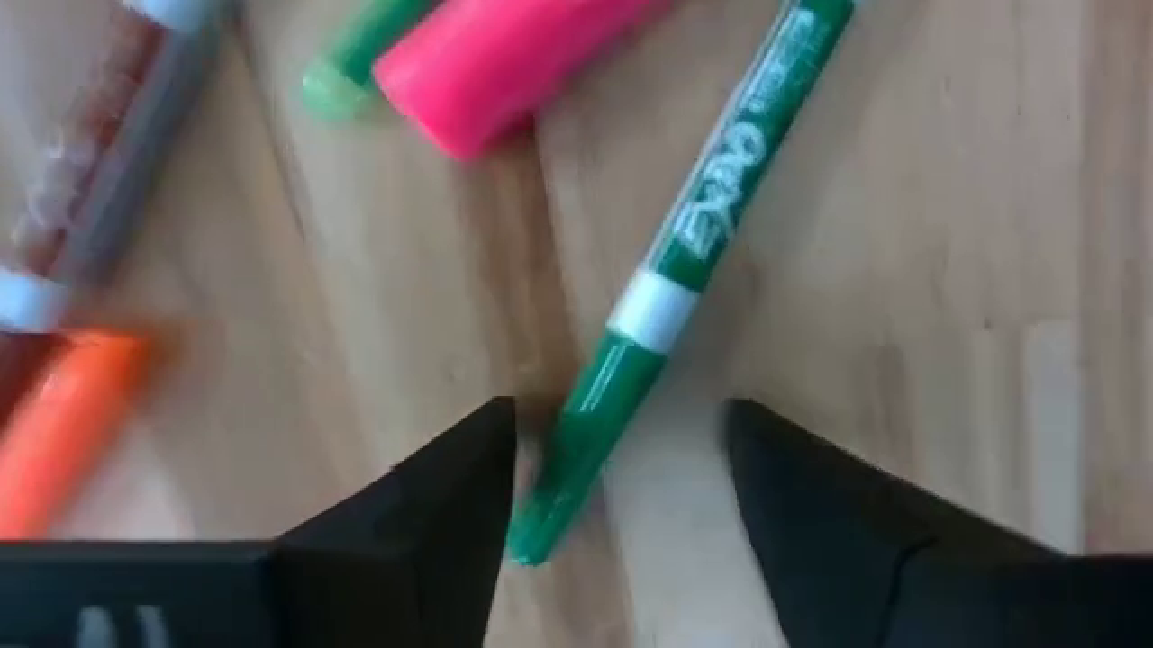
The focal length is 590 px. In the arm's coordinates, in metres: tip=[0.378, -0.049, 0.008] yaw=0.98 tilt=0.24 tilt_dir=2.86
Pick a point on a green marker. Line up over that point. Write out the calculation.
Green marker: pixel (676, 297)
Where the gripper would land: (635, 430)
Error right in the picture ≈ 0.006 m
Error up in the picture ≈ 0.026 m
Picture right, in the arm's axes = (cos(yaw), sin(yaw)) = (cos(0.98), sin(0.98)) = (0.557, 0.830)
Picture up, in the arm's axes = (-sin(yaw), cos(yaw)) = (-0.830, 0.557)
Move = error right × picture right + error up × picture up = 0.006 × (0.557, 0.830) + 0.026 × (-0.830, 0.557) = (-0.018, 0.019) m
New position = tip + move = (0.378, -0.049) + (-0.018, 0.019) = (0.360, -0.030) m
Distance to move = √((-0.018)² + 0.019²) = 0.026 m
Lined up before moving (within 0.02 m)? 0.026 ≥ 0.02, so no
